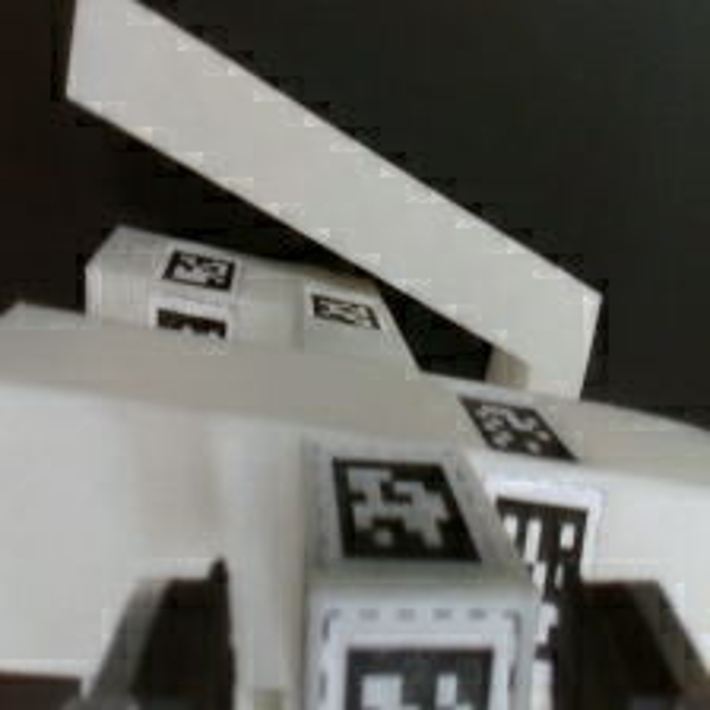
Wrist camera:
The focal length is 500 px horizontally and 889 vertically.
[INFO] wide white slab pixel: (x=191, y=397)
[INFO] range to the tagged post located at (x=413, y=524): 7.4 cm
